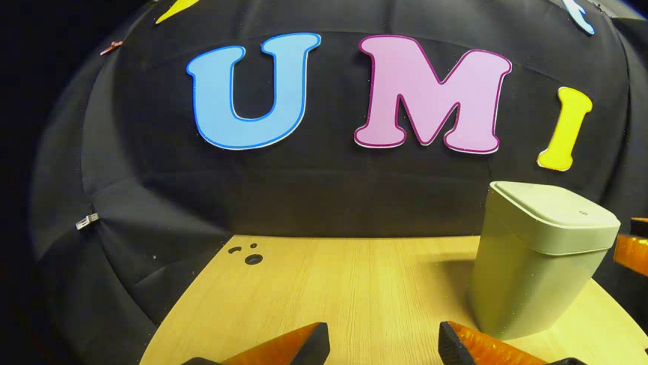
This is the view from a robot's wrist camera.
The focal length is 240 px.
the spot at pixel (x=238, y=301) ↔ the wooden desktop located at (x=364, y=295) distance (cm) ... 29.2
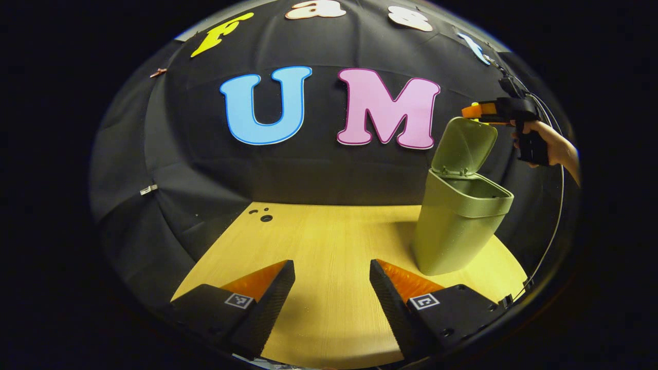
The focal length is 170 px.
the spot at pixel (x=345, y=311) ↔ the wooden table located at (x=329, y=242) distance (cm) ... 27.3
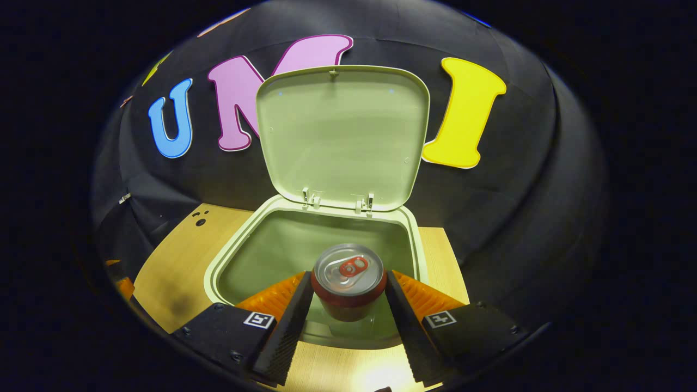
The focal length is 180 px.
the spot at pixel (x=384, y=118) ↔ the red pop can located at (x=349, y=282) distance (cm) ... 16.7
